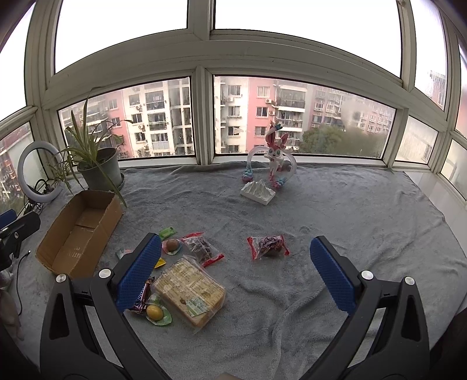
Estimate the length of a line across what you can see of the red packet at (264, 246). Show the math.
True span ≈ 7.0 cm
Opposite edges: (250, 249), (285, 243)
Span in pixels = √((285 - 250)² + (249 - 243)²) = 36 px
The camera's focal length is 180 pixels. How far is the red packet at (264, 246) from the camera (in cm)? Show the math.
Distance from the camera = focal length × true span / span in pixels = 180 × 7.0 / 36 = 35.0 cm
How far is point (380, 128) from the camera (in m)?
0.603
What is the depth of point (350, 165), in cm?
65.8
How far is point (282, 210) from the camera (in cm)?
44.6
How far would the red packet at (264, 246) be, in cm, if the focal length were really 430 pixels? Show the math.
Distance from the camera = focal length × true span / span in pixels = 430 × 7.0 / 36 = 83.6 cm
